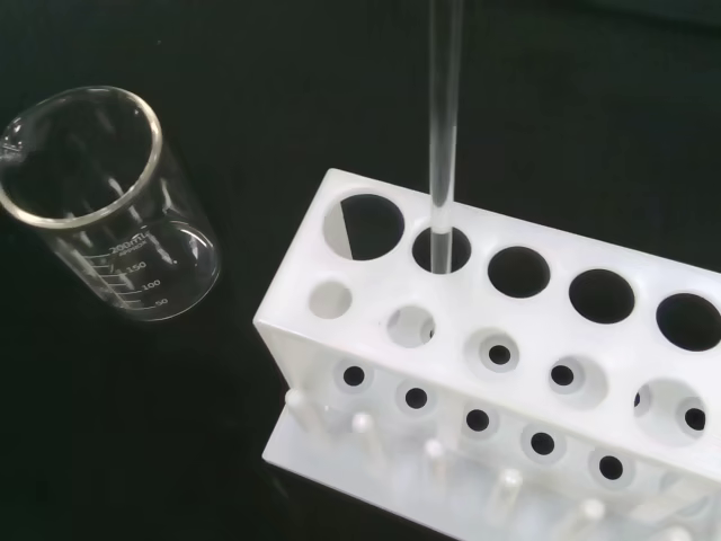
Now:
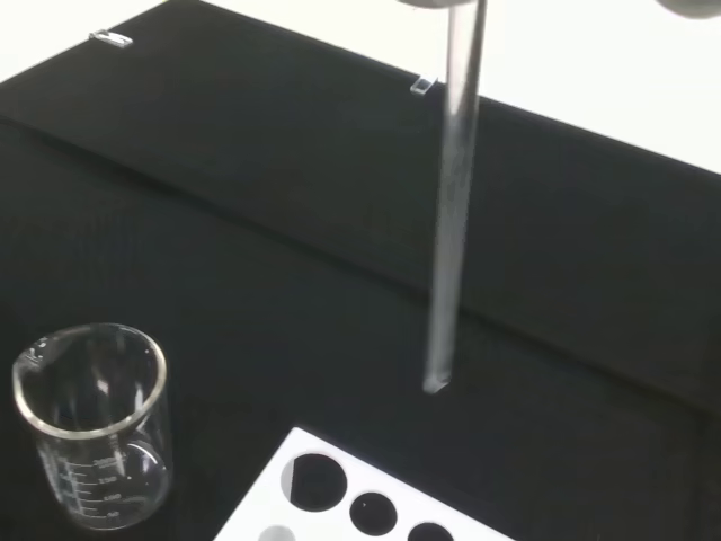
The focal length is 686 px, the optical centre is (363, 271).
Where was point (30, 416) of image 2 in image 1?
[21, 214]
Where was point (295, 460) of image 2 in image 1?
[341, 205]
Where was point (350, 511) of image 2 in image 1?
[413, 251]
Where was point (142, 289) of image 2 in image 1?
[140, 56]
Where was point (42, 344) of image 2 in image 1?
[17, 127]
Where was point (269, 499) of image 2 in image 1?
[314, 254]
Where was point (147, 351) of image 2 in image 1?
[136, 112]
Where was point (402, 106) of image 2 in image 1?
out of view
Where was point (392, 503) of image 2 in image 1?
[463, 233]
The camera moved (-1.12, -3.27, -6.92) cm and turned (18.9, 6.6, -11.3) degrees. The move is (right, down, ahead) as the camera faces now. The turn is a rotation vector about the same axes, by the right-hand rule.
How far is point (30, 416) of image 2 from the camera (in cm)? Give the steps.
Match in image 1: (21, 214)
Lens distortion: small
With the camera's turn undone = (21, 214) rotated by (-18.9, -6.6, 11.3) degrees = (-92, 366)
Disparity in x = -92 - 30 = -122 px
Pixels from centre = -92 - 363 = -455 px
Depth = (focal length × move right - pixels from centre × move ahead) / disparity = (686 × (-1.12) - (-455) × (-6.92)) / (-122) = (-768.32 - 3148.6) / (-122) = -3916.92 / (-122) = 32.1 cm
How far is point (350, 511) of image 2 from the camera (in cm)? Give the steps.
Match in image 1: (413, 251)
Lens distortion: small
With the camera's turn undone = (413, 251) rotated by (-18.9, -6.6, 11.3) degrees = (314, 485)
Disparity in x = 314 - 350 = -36 px
Pixels from centre = 314 - 363 = -49 px
Depth = (focal length × move right - pixels from centre × move ahead) / disparity = (686 × (-1.12) - (-49) × (-6.92)) / (-36) = (-768.32 - 339.08) / (-36) = -1107.4 / (-36) = 30.8 cm
